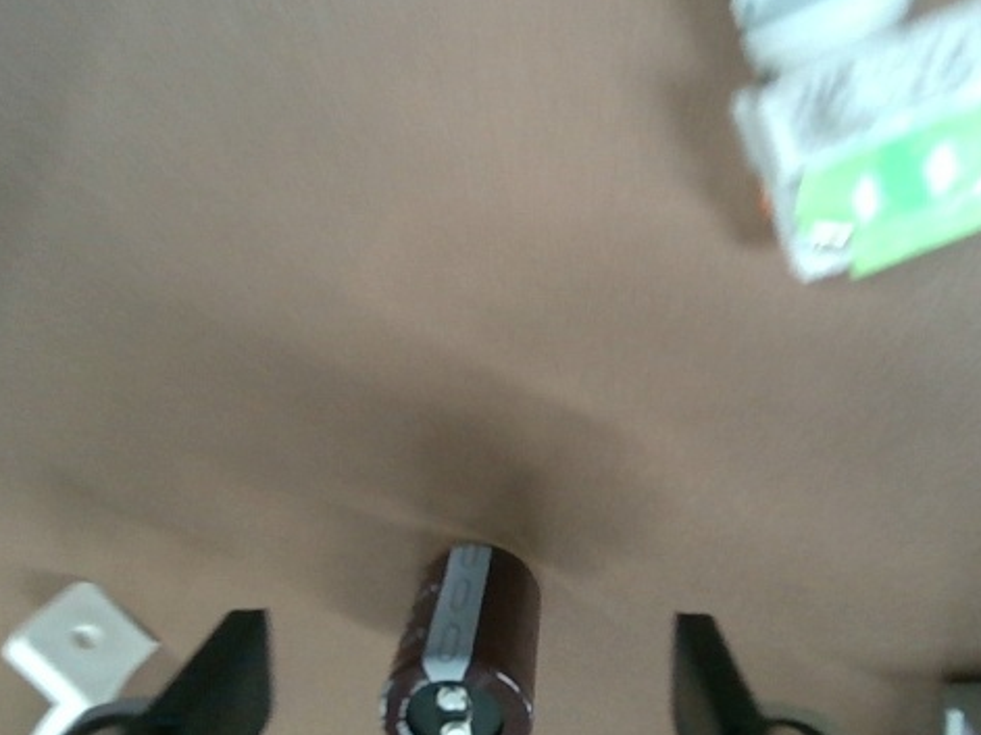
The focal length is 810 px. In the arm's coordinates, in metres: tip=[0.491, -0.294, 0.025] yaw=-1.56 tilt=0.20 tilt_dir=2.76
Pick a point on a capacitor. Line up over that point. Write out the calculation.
Capacitor: at (457, 700)
Where the gripper would land: (470, 670)
Gap right in the image ≈ -0.001 m
Gap up in the image ≈ 0.001 m
Image right, in the arm's axes = (cos(yaw), sin(yaw)) = (cos(-1.56), sin(-1.56)) = (0.011, -1.000)
Image up, in the arm's axes = (-sin(yaw), cos(yaw)) = (1.000, 0.011)
Move = gap right × image right + gap up × image up = -0.001 × (0.011, -1.000) + 0.001 × (1.000, 0.011) = (0.001, 0.001) m
New position = tip + move = (0.491, -0.294) + (0.001, 0.001) = (0.492, -0.293) m
Length of the move = √(0.001² + 0.001²) = 0.001 m
Already lined up (within 0.02 m)? 0.001 < 0.02, so yes
